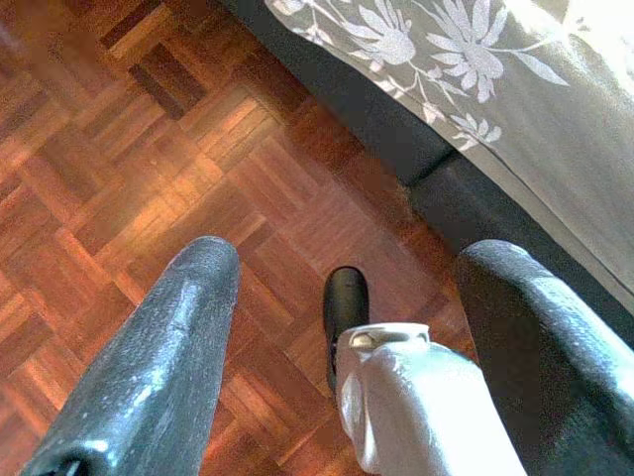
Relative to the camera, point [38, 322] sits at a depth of 64.6cm.
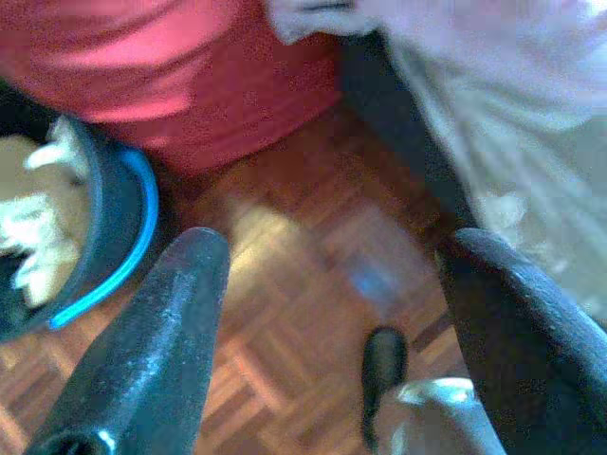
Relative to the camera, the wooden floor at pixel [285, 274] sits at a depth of 66.1cm.
